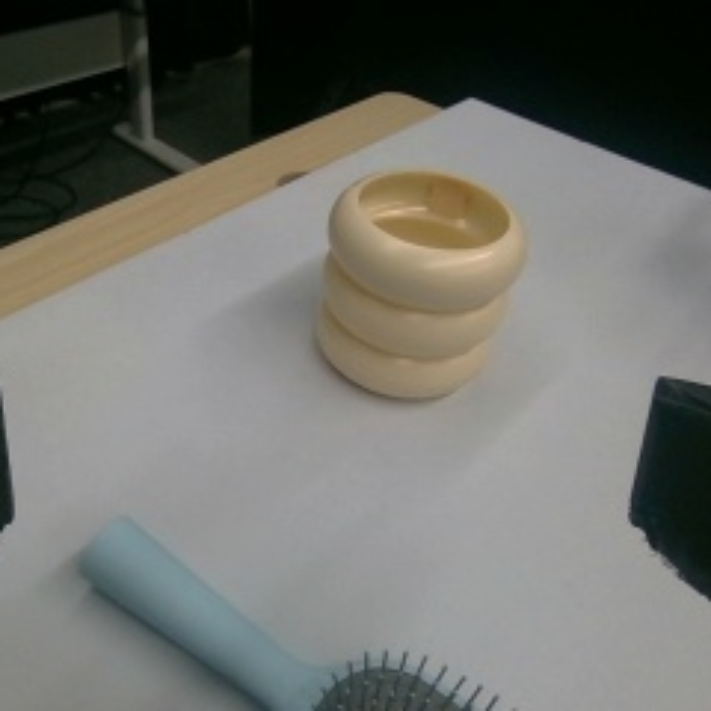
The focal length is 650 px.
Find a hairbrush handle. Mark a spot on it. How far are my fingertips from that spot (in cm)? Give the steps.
Where the fingertips would meet: at (318, 398), depth ≈ 11.4 cm
Hairbrush handle: at (131, 567), depth ≈ 26.1 cm
Forward = object depth - fingertip depth = 26.1 - 11.4 = 14.7 cm
Right of the fingertips ≈ -6.3 cm
Down from the fingertips ≈ 7.9 cm
Distance = sqrt(forward^2 + right^2 + down^2) = sqrt(14.7^2 + (-6.3)^2 + 7.9^2) = 17.8 cm
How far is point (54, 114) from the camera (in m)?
2.129
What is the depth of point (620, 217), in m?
0.526
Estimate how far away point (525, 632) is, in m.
0.277
